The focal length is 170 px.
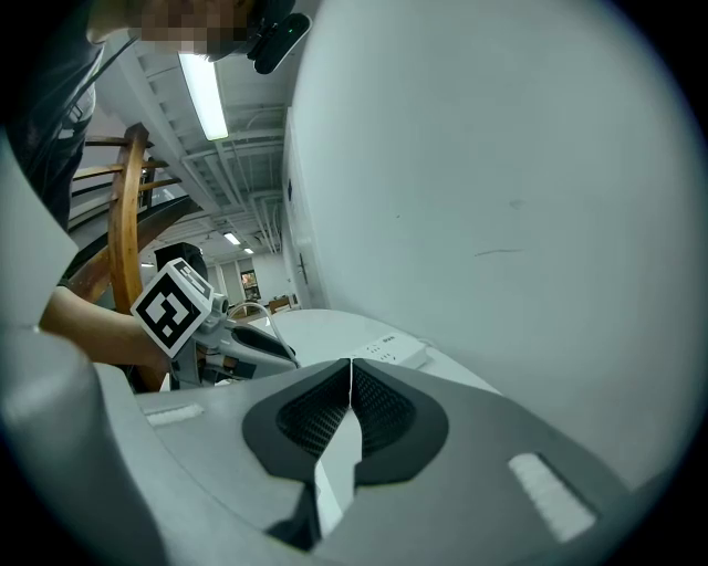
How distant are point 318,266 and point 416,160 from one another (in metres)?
0.757

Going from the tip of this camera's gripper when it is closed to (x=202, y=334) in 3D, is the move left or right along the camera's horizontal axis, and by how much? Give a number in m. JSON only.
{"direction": "left", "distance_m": 0.141}

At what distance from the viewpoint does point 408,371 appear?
0.281 ft

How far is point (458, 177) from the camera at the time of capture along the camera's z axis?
0.175 m

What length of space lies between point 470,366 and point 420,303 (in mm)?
140

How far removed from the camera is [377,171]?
312 mm

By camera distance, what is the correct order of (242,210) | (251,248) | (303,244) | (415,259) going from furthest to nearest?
(251,248), (242,210), (303,244), (415,259)

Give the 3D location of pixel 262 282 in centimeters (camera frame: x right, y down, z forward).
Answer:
(-192.7, 11.7, 337.2)

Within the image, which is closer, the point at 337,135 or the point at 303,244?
the point at 337,135

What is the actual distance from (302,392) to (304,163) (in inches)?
38.97

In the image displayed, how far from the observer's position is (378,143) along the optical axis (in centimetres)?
28.0

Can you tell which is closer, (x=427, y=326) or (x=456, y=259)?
(x=456, y=259)

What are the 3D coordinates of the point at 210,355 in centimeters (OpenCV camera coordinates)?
(-14.4, 8.0, 13.2)

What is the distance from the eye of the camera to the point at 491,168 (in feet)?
0.441

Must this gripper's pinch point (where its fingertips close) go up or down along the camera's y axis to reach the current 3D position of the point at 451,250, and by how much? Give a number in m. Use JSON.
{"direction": "up", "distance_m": 0.091}

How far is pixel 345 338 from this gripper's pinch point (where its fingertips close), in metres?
0.313

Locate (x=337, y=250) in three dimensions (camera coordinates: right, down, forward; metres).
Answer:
(-0.053, -0.101, 0.628)

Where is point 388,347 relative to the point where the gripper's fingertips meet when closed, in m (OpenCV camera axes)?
(0.069, 0.066, 0.159)

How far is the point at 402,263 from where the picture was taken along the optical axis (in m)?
0.324

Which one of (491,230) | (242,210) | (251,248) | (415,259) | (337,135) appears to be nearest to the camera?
(491,230)

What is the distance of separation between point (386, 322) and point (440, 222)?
29.3 centimetres

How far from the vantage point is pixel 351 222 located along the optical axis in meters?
0.479

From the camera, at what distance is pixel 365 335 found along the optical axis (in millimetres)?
398

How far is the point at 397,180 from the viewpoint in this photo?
272 millimetres

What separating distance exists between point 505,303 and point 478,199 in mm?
130

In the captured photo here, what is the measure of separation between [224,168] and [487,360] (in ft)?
7.702
